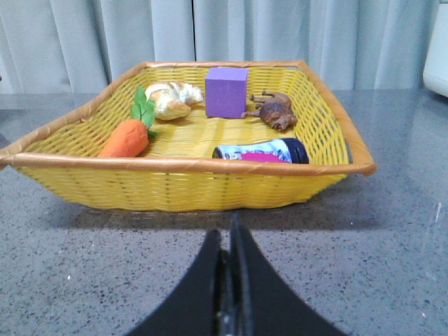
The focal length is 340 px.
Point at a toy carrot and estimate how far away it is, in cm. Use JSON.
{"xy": [128, 139], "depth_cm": 38.1}
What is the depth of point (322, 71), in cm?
72.1
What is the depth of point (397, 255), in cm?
24.8
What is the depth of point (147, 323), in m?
0.065
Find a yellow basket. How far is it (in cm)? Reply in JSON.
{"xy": [176, 176], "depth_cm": 25.4}
